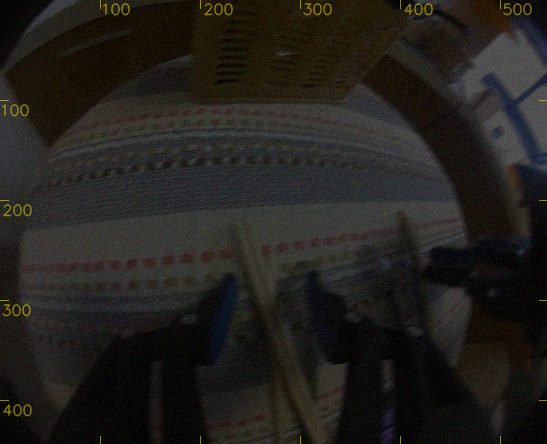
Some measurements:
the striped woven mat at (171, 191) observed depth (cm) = 13
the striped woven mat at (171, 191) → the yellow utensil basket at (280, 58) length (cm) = 14
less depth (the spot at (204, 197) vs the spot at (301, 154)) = spot at (204, 197)
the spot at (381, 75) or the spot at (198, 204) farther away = spot at (381, 75)
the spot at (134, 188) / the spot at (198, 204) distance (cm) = 5
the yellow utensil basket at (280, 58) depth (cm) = 13
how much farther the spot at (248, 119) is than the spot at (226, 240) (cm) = 3
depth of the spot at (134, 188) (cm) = 12
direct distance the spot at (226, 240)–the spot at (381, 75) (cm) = 53
